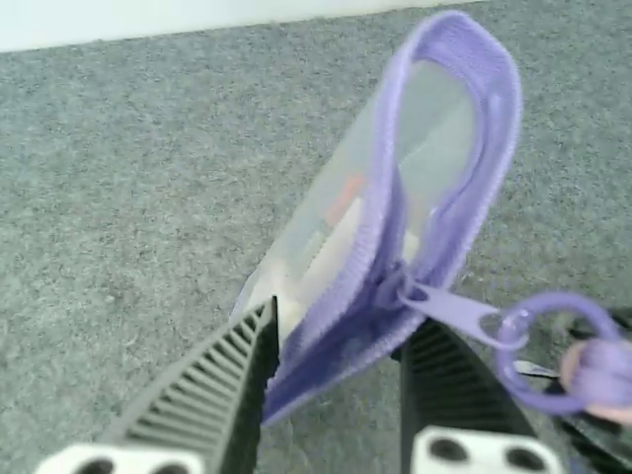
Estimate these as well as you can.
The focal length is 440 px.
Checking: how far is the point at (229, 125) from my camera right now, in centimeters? 38.4 cm
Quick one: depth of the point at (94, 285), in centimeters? 30.4 cm
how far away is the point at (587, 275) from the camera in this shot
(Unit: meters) 0.357 m
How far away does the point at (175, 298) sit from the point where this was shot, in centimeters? 30.7 cm
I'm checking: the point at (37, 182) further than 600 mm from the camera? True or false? false
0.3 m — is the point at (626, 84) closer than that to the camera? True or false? false
